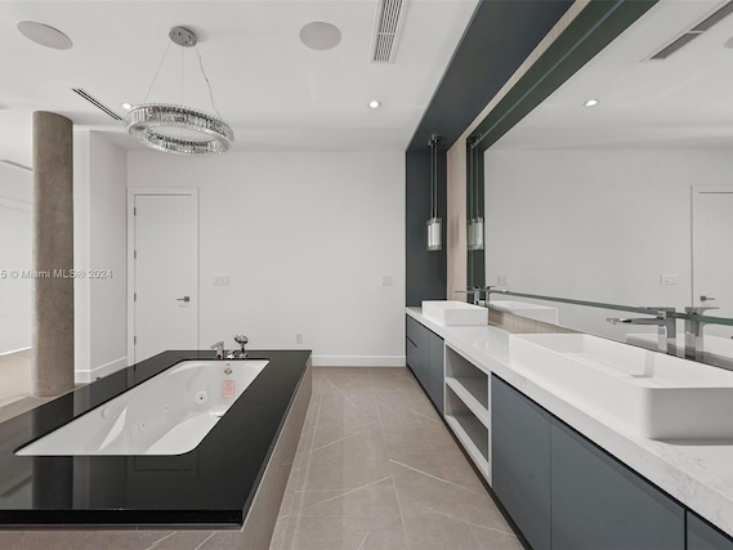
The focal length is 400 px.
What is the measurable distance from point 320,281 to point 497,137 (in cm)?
274

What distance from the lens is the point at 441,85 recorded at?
10.3ft

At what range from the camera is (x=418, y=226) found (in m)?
4.99

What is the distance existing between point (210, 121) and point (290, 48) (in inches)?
34.1

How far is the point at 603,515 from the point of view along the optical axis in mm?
1080

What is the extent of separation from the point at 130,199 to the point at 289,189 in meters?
1.99

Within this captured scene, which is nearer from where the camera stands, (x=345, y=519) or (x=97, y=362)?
(x=345, y=519)

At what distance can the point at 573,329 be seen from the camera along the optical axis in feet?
7.10

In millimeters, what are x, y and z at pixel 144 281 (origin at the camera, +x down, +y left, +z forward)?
(79, 2792, 4933)

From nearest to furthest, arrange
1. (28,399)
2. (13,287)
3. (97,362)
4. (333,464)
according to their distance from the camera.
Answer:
(333,464)
(28,399)
(97,362)
(13,287)

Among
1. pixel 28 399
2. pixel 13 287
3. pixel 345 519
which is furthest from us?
pixel 13 287

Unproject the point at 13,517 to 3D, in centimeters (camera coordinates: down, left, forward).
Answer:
(64, 93, 103)

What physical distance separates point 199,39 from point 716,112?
283cm

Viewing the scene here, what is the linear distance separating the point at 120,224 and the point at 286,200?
204cm

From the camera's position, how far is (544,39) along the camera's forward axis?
2438 mm

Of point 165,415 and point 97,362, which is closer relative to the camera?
point 165,415

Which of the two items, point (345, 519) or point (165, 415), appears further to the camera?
point (165, 415)

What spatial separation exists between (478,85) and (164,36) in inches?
89.2

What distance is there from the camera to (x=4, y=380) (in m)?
4.34

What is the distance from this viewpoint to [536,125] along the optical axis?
254 cm

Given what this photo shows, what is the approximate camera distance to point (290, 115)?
12.7 feet

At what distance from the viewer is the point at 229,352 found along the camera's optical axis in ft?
10.2

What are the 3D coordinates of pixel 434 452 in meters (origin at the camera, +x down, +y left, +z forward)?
(1.17, -0.45, 2.61)
